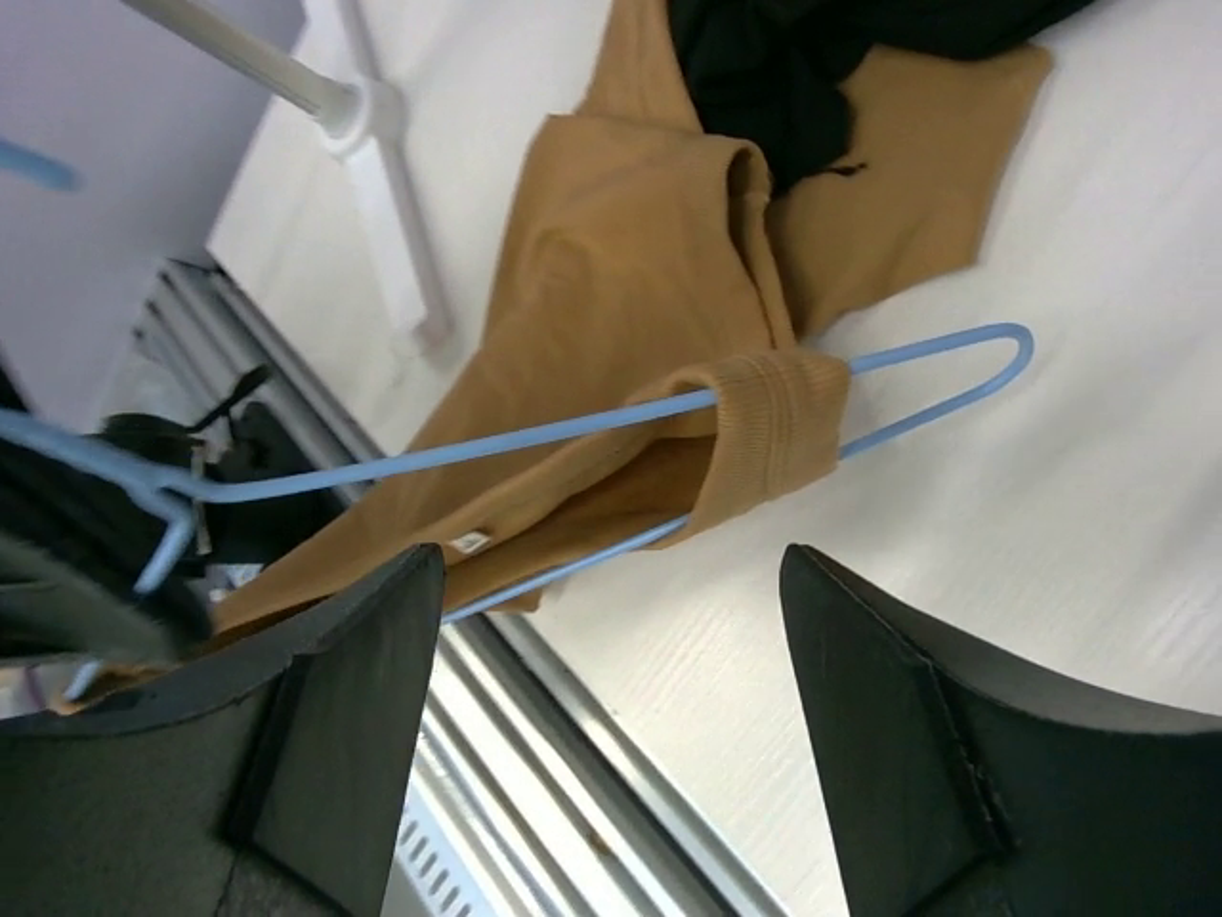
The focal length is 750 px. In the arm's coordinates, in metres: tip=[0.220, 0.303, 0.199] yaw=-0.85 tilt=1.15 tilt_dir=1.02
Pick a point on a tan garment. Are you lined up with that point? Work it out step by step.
Tan garment: at (638, 291)
Going straight down, the gripper lands at: (872, 585)
Gap right in the picture ≈ -0.083 m
Gap up in the picture ≈ 0.131 m
Picture right, in the arm's axes = (cos(yaw), sin(yaw)) = (cos(-0.85), sin(-0.85)) = (0.660, -0.751)
Picture up, in the arm's axes = (-sin(yaw), cos(yaw)) = (0.751, 0.660)
Move = gap right × picture right + gap up × picture up = -0.083 × (0.660, -0.751) + 0.131 × (0.751, 0.660) = (0.044, 0.149) m
New position = tip + move = (0.220, 0.303) + (0.044, 0.149) = (0.264, 0.452) m
Distance to move = √(0.044² + 0.149²) = 0.155 m
Lined up (within 0.02 m)? 0.155 ≥ 0.02, so no
